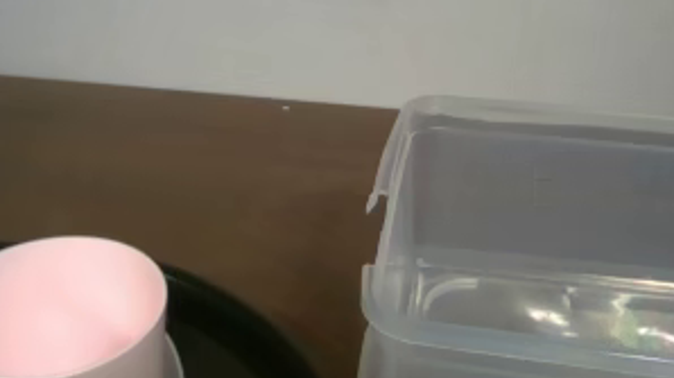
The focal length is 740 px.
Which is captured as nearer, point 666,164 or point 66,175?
point 666,164

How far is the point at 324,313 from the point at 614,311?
0.154 metres

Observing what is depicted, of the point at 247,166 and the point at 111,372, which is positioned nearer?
the point at 111,372

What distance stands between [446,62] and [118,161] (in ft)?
0.896

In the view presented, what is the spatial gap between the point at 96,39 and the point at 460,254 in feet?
1.323

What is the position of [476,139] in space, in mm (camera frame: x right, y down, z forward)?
(71, -25, 372)

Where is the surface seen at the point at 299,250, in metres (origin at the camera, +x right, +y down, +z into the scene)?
(-0.022, 0.037, 0.444)

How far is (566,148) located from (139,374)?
0.235 m

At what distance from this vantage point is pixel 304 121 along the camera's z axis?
607 mm

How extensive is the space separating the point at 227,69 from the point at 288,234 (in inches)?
9.27

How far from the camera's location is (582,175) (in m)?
0.374

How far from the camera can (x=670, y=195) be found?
0.373 metres

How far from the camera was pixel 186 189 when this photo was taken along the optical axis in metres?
0.505

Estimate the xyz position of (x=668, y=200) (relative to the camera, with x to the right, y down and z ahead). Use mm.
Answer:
(170, 6, 374)

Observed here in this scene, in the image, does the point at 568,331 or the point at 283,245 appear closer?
the point at 568,331

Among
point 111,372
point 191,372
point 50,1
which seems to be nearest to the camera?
point 111,372

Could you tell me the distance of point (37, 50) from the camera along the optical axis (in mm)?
664

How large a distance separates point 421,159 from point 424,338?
0.565ft

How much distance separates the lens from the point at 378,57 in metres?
0.614

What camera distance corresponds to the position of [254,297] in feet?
1.316

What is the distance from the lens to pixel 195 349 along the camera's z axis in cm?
35.7

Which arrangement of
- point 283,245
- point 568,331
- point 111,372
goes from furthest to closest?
point 283,245, point 568,331, point 111,372

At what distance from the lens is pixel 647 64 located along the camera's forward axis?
57.8cm
